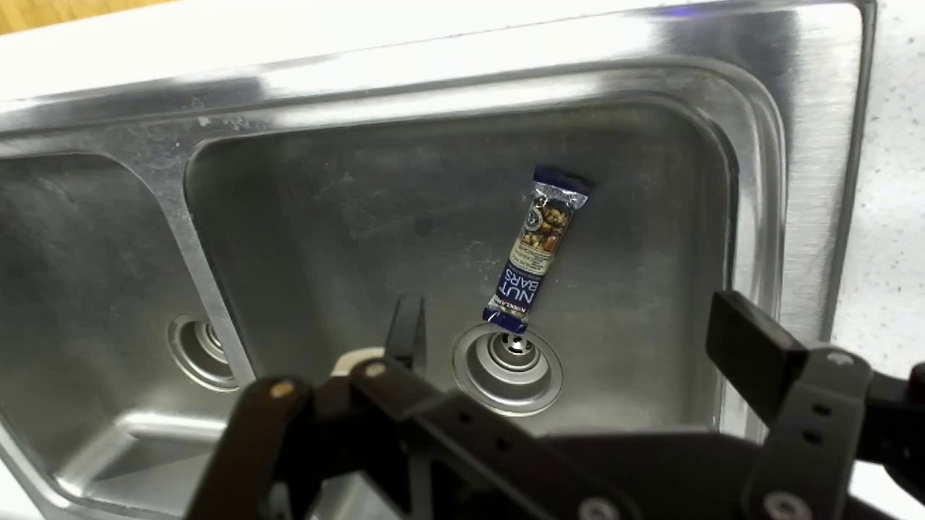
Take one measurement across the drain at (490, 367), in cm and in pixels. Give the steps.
Physical span ≈ 11.2 cm
Edges: (453, 360), (561, 380)
Apparent span = √((561 - 453)² + (380 - 360)²) = 110 px
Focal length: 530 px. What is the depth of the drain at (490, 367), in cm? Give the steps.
Depth = focal length · physical span / apparent span = 530 · 11.2 / 110 = 54.0 cm
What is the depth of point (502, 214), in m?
0.452
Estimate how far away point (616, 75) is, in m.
0.258
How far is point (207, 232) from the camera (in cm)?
39.3
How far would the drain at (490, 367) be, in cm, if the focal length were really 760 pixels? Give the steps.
Depth = focal length · physical span / apparent span = 760 · 11.2 / 110 = 77.4 cm
